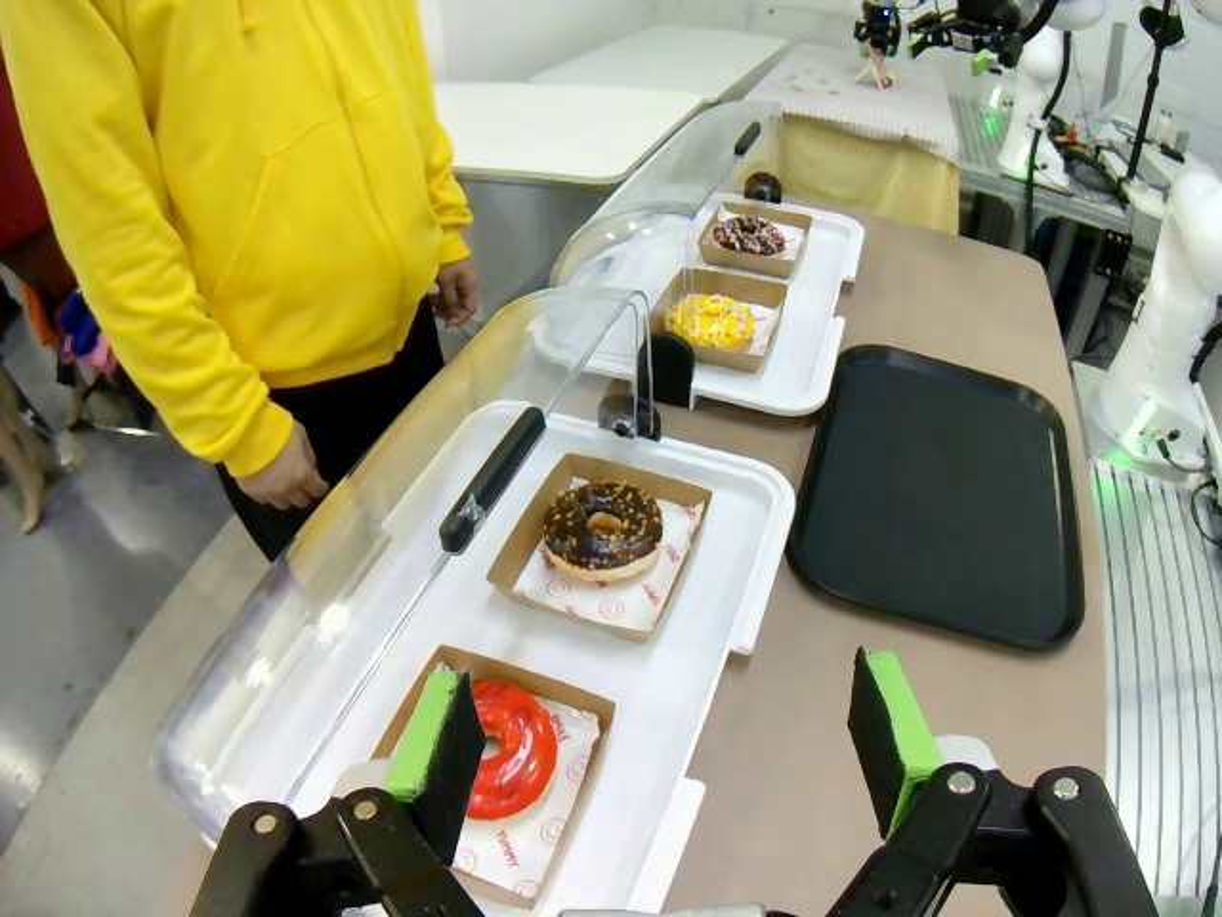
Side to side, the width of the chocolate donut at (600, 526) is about 89mm.
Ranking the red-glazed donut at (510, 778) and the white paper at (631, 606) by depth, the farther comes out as the white paper.
